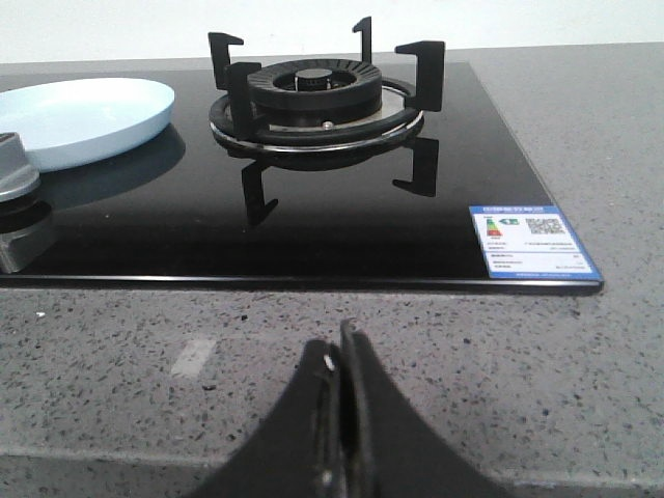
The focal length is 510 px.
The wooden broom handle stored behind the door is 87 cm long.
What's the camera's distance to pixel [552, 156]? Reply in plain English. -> Somewhere near 354 mm.
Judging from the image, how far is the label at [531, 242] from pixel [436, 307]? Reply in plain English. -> It's about 65 mm.
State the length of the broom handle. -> 87 cm
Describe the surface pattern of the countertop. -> The countertop is speckled like granite, with small dark and light flecks.
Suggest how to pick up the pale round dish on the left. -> Grip it gently by its rim.
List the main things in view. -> A black glass gas stove with a burner and pan supports, a knob, a pale dish, a sticker, a stone countertop and a dark gripper.
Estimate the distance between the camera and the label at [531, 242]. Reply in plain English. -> Its depth is about 247 mm.
